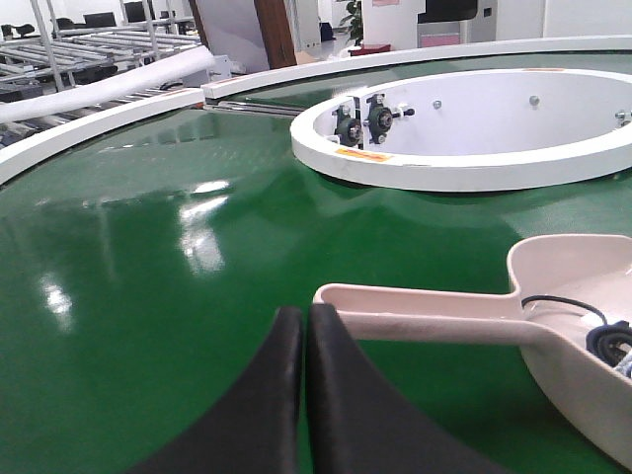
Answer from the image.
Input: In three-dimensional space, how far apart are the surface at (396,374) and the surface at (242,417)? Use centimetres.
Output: Close to 27.8 cm.
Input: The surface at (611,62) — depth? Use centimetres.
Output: Maybe 121.8 cm.
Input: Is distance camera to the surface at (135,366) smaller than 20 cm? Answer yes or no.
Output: no
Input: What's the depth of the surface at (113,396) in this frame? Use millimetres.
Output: I'd estimate 340 mm.
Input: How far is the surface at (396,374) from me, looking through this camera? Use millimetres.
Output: Roughly 328 mm.
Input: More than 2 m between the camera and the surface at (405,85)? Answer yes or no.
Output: no
